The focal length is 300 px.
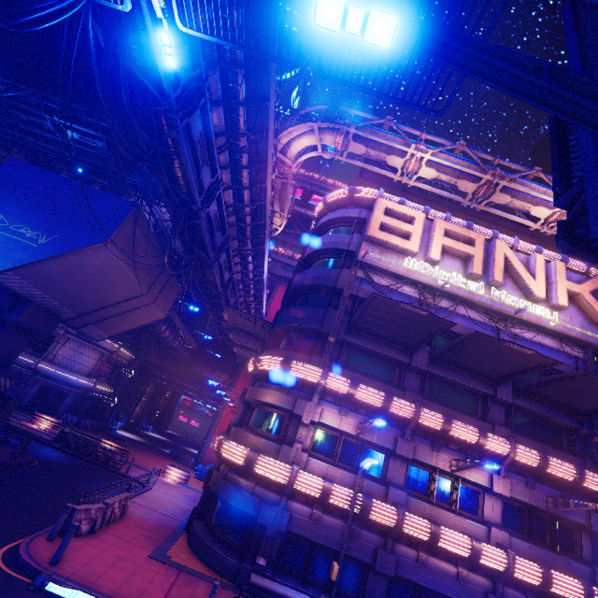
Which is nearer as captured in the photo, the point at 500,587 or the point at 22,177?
the point at 500,587

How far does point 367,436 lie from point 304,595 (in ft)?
21.7

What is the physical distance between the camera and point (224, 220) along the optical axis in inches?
746

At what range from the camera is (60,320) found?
18000 millimetres

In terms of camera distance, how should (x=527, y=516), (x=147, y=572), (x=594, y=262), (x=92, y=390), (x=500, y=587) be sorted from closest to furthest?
(x=594, y=262) < (x=147, y=572) < (x=500, y=587) < (x=527, y=516) < (x=92, y=390)

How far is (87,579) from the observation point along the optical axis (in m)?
9.04

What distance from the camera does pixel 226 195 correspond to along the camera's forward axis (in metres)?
18.5

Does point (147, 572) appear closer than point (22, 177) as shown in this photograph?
Yes

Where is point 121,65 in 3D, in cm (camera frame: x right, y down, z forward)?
(-521, -686, 880)

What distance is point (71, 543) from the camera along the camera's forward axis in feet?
34.7

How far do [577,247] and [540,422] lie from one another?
18704mm

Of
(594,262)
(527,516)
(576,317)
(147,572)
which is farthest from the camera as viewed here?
(576,317)

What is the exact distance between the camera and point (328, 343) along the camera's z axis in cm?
1681

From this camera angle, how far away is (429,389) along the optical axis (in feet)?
56.7

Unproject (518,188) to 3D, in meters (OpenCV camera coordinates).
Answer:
(13.64, -6.89, 18.61)

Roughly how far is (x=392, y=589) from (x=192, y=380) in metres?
36.2

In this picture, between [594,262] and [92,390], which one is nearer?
[594,262]

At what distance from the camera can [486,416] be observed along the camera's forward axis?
1683cm

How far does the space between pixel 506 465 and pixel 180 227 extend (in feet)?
66.9

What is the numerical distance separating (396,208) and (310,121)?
26.2 ft

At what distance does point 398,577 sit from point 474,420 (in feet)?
26.9

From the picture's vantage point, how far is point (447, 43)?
2473mm

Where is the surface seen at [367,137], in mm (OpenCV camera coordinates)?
(4630, -10865, 20156)
